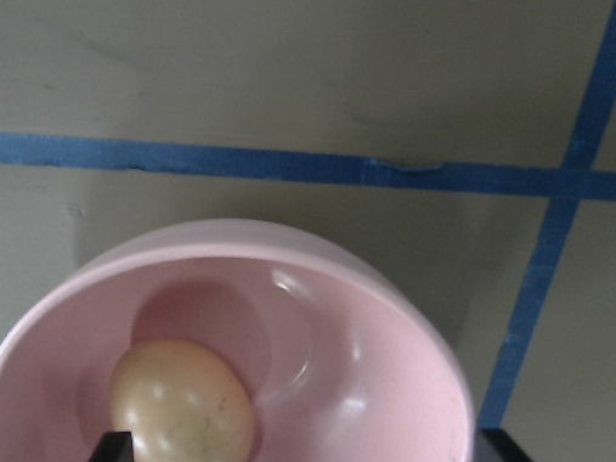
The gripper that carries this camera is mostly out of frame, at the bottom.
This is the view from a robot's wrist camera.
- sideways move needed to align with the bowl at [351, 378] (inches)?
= right: 0.8
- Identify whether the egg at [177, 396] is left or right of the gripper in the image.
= left
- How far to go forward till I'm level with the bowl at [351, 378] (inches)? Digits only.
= 1.2
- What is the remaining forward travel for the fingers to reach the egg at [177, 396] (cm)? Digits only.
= 2.0
